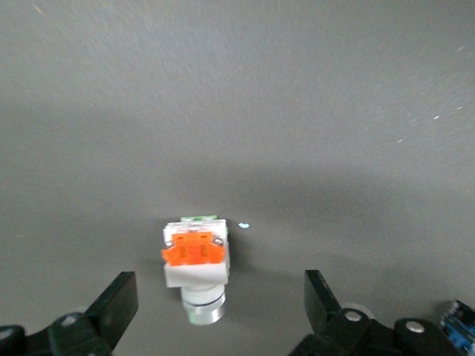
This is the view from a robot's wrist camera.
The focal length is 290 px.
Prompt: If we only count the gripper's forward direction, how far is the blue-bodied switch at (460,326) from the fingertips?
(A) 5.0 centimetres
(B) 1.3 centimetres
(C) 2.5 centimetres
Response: (C)

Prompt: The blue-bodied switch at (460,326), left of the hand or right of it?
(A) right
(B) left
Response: (A)

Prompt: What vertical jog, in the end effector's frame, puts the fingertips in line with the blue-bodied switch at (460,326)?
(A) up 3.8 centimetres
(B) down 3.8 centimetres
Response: (B)

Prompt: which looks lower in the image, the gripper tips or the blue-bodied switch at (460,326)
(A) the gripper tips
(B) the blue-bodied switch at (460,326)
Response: (B)

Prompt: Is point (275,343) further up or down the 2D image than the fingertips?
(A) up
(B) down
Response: (B)

